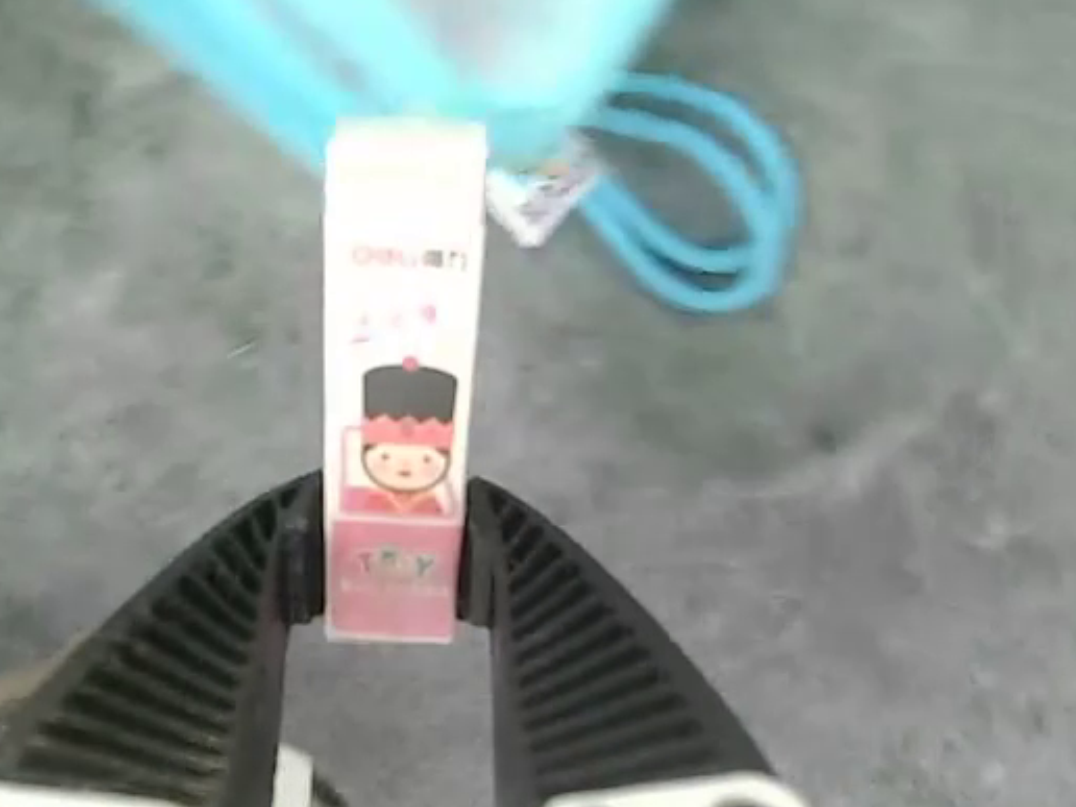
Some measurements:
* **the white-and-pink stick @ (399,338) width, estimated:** 1.7 cm
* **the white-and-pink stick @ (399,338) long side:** 6.8 cm
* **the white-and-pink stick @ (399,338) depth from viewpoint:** 11.0 cm
